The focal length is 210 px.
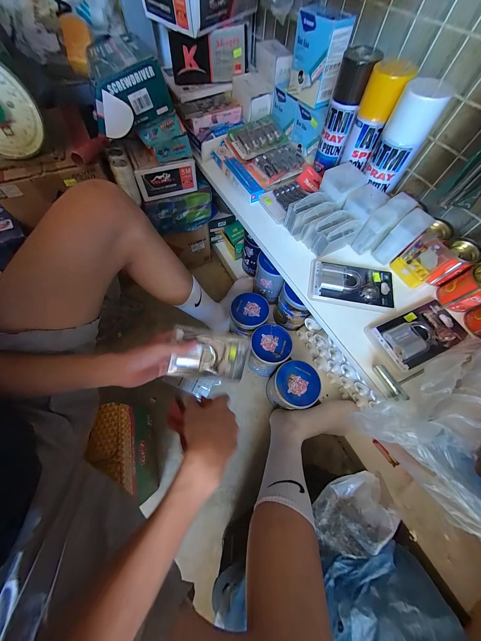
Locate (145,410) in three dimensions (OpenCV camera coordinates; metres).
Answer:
(-0.285, 0.269, 0.626)

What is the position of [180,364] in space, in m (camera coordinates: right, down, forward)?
(-0.110, 0.082, 0.386)

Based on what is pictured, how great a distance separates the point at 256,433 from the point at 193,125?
834 millimetres

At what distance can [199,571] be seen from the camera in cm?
47.2

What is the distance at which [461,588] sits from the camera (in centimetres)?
42.0

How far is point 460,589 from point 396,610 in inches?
11.45

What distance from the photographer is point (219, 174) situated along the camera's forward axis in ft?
1.77

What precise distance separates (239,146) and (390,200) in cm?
37.9

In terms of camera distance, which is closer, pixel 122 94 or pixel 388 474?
pixel 122 94

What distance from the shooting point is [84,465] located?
0.34 m

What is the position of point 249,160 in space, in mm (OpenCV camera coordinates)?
(21, -396, 517)

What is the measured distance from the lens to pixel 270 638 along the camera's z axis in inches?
8.88

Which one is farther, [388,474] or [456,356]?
[388,474]

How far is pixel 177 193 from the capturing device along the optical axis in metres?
0.57

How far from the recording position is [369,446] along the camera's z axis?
557mm

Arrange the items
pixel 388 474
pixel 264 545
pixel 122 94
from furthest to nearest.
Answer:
pixel 388 474
pixel 122 94
pixel 264 545

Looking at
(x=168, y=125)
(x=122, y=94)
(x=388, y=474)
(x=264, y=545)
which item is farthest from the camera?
(x=388, y=474)

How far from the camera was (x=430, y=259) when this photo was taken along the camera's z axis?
0.39 m

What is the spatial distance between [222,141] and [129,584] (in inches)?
30.84

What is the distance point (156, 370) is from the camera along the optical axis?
37.6 cm

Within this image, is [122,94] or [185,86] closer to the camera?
[122,94]

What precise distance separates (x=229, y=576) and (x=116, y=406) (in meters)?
0.36

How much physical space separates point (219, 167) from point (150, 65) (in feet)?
0.68
